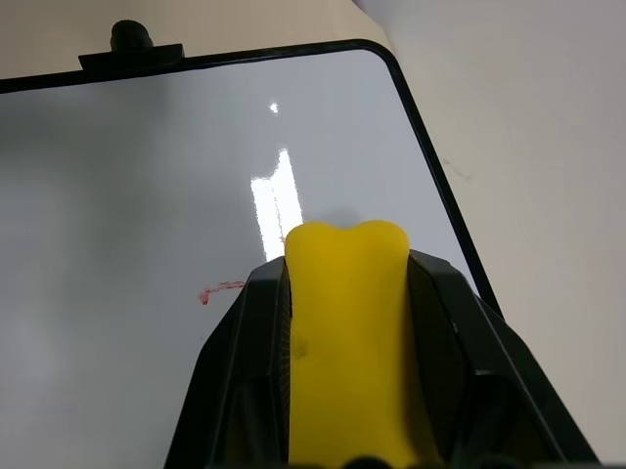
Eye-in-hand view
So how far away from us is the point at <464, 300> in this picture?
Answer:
2.9 inches
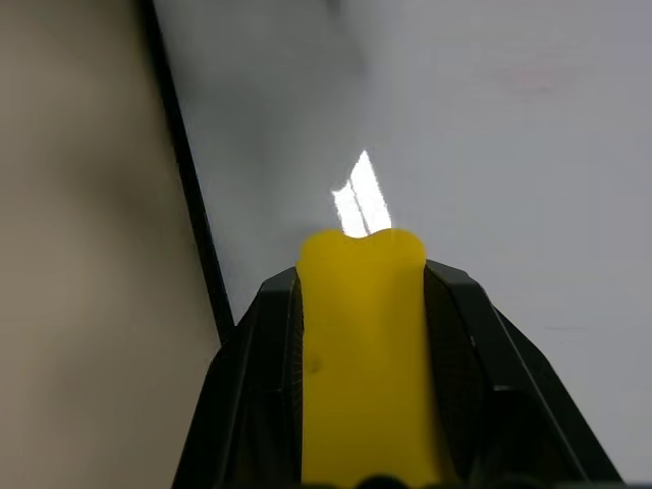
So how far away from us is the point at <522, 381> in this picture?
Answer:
2.4 inches
